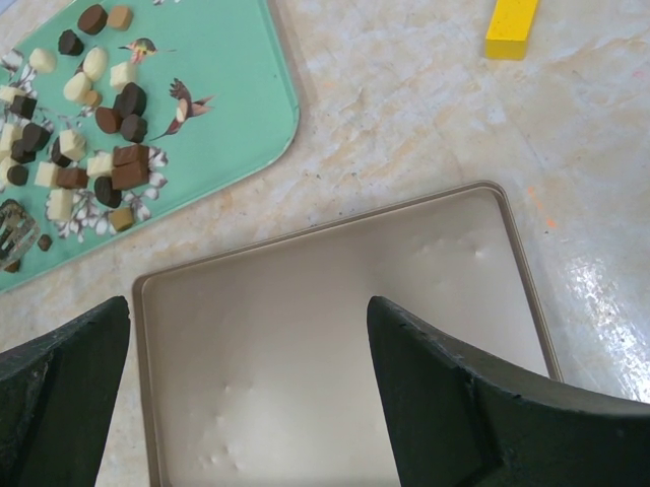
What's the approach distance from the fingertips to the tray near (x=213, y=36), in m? 0.352m
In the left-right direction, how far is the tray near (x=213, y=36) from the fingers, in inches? left: 1.6in
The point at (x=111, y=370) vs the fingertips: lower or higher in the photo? lower
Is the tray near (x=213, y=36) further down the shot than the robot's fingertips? no
